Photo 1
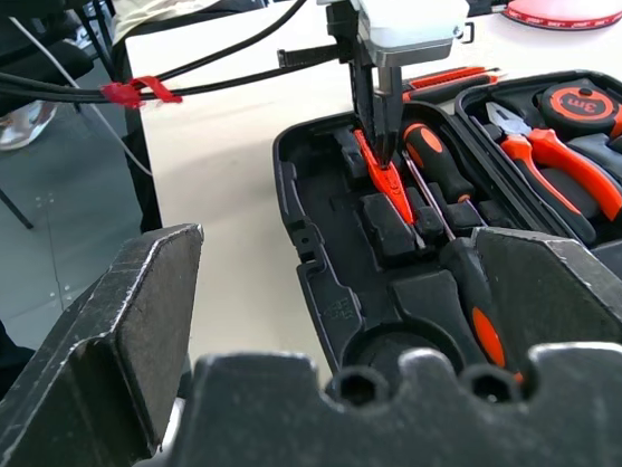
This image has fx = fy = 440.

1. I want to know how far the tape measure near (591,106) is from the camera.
326 mm
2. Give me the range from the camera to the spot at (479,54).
449 mm
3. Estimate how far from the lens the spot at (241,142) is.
362 mm
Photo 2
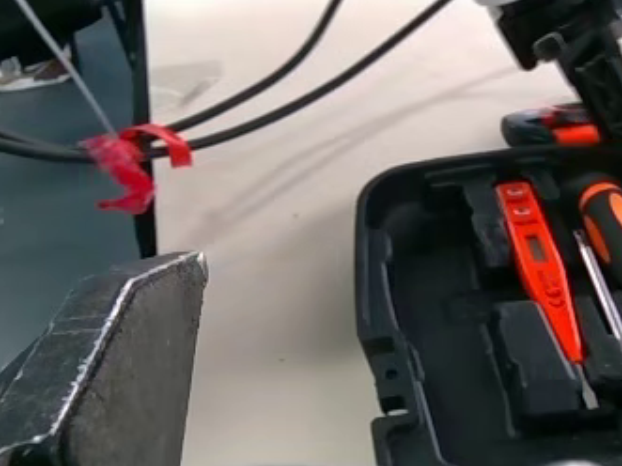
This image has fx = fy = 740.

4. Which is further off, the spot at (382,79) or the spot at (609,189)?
the spot at (382,79)
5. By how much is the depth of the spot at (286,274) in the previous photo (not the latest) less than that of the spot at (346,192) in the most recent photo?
97 mm
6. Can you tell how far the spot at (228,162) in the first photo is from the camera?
345 mm
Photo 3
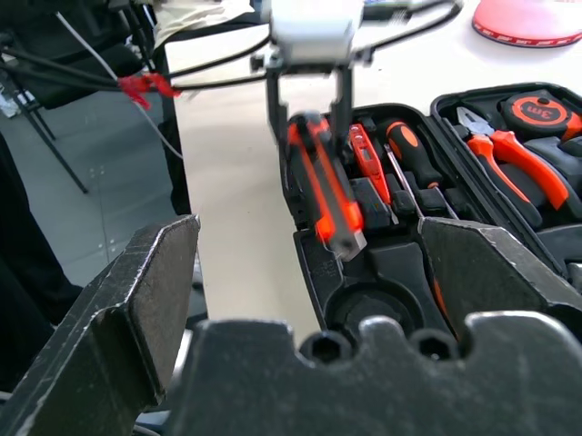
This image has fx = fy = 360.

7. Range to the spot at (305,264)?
234 mm
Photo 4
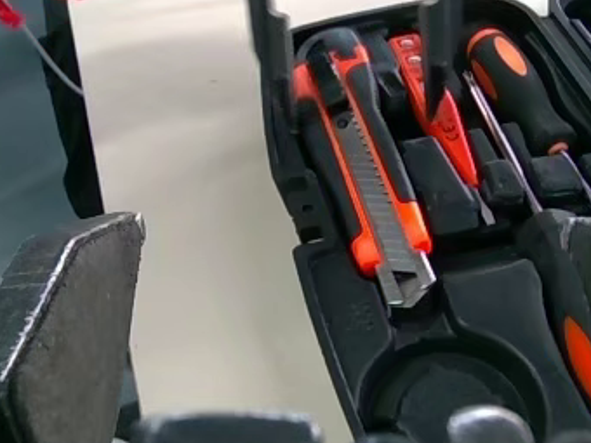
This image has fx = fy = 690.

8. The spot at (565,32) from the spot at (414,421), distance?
203 mm
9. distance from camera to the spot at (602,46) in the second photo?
323 mm
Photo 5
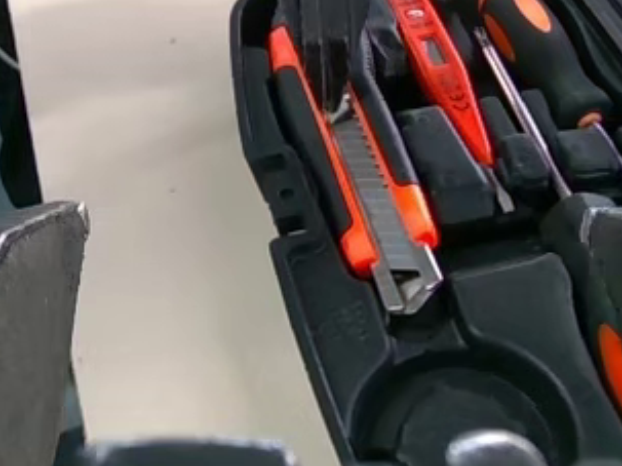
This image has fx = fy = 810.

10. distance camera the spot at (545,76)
287 mm
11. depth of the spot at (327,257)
242 mm
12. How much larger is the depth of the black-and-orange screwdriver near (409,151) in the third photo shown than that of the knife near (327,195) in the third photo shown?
46 mm
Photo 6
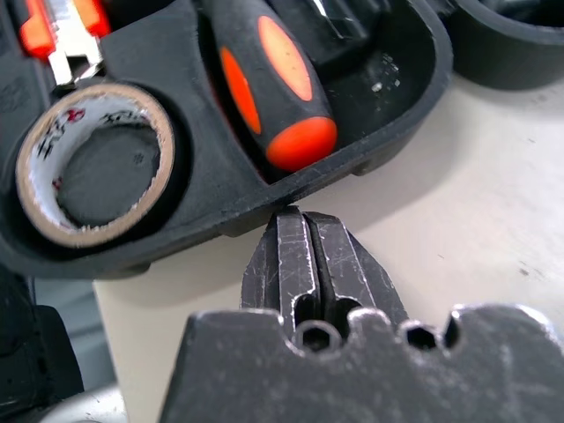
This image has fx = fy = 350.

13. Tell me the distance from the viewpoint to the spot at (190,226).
99 mm
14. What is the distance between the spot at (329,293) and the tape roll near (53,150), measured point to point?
106 mm
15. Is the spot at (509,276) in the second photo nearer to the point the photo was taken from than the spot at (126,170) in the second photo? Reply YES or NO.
YES
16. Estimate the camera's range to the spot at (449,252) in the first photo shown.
247 mm
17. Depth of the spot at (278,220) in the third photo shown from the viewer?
282 mm
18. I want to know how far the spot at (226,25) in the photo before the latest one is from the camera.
338 mm
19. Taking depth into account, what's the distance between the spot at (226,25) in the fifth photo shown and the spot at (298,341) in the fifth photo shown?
167 mm
